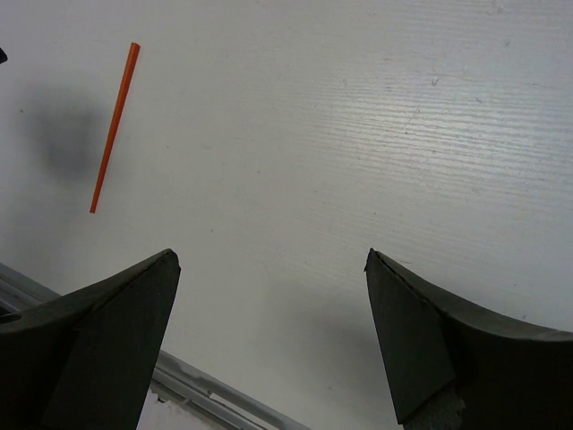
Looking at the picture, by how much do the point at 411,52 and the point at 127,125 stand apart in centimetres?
28.5

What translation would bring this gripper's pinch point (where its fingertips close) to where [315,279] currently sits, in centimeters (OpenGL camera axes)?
(2.9, -3.1, -13.4)

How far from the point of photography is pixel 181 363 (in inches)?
13.73

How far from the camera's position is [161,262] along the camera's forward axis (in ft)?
0.426

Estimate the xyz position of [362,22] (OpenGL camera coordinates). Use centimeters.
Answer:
(5.7, 14.9, -26.3)

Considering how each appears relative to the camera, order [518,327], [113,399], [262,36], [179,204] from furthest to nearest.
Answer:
[179,204] > [262,36] > [113,399] > [518,327]

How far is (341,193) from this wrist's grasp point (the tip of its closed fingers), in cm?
13.8

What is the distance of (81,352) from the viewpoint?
80mm

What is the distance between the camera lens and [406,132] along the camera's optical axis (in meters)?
0.251

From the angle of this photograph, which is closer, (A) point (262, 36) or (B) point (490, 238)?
(B) point (490, 238)

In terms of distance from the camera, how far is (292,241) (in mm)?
291

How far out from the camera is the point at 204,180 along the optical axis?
328mm

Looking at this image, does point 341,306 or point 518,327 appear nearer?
point 518,327

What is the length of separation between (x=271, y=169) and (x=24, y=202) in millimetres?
364

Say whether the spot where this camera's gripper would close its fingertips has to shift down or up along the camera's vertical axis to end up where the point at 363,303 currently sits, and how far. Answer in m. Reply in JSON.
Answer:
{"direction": "down", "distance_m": 0.046}

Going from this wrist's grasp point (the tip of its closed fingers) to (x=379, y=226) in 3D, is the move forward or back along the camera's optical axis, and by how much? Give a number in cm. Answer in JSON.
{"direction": "forward", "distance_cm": 11.1}

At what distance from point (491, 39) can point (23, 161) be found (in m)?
0.527

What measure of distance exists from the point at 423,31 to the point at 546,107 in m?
0.095

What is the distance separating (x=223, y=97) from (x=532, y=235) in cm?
26.4

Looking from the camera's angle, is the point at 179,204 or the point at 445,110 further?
the point at 179,204

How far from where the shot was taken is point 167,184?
0.347 metres

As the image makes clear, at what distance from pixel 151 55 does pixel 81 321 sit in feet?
1.129

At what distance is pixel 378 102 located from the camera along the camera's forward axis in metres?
0.259

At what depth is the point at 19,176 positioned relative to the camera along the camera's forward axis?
0.455 m

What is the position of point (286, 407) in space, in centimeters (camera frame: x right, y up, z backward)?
(-0.1, -15.9, -29.7)

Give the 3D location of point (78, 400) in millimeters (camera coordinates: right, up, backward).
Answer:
(-48, -41, -79)

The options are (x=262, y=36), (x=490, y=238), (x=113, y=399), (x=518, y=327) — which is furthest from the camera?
(x=262, y=36)
